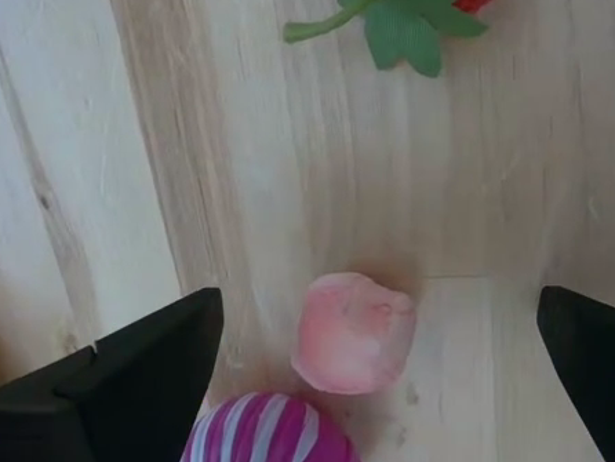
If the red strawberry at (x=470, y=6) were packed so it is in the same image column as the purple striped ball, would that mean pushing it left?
yes
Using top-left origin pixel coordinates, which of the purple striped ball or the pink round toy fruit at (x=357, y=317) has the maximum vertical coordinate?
the purple striped ball
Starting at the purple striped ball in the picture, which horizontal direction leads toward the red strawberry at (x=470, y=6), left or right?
right
